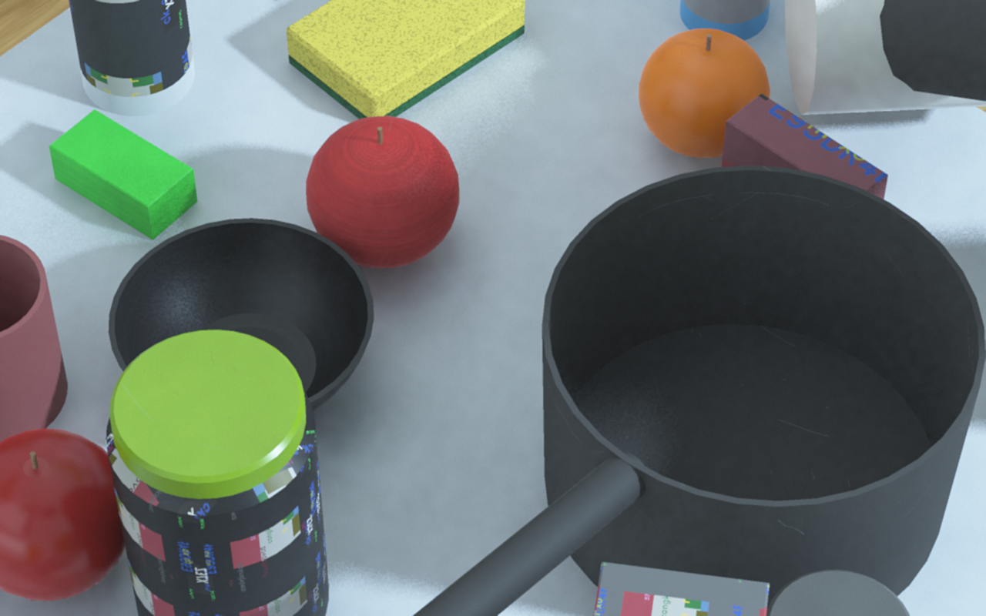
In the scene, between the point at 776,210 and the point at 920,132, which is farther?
the point at 920,132

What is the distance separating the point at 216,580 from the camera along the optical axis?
1.111m

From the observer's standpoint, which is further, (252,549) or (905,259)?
(905,259)

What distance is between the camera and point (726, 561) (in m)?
1.137

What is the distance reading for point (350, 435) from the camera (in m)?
1.269

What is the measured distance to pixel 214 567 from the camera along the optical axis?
1.104m

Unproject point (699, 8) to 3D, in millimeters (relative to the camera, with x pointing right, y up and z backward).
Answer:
(115, 167, -1435)

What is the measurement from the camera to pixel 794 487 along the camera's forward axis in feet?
4.079

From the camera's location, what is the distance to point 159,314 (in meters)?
1.294

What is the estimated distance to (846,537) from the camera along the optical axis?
3.702 ft

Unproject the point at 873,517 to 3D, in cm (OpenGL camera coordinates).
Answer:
(16.6, -9.2, -112.6)

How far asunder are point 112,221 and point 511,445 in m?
0.256

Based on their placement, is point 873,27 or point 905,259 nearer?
point 905,259

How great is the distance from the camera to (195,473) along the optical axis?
1.063 metres

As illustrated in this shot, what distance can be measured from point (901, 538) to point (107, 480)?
0.361 metres

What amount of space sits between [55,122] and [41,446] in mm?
288

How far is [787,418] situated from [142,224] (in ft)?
1.151
